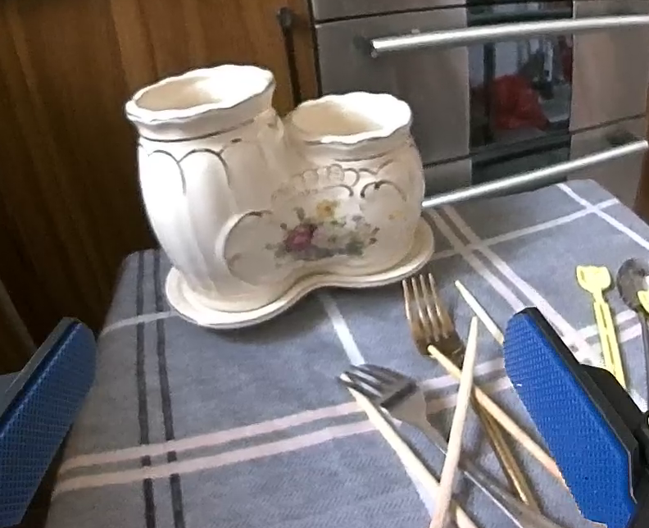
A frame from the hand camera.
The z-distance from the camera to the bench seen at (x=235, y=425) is 0.269 meters.
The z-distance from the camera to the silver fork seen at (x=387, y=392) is 0.278 meters.
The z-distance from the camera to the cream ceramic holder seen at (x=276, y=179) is 0.272 meters.
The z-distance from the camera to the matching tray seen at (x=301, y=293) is 0.324 meters.
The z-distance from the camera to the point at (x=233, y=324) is 0.305 meters.
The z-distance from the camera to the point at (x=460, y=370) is 0.277 meters.
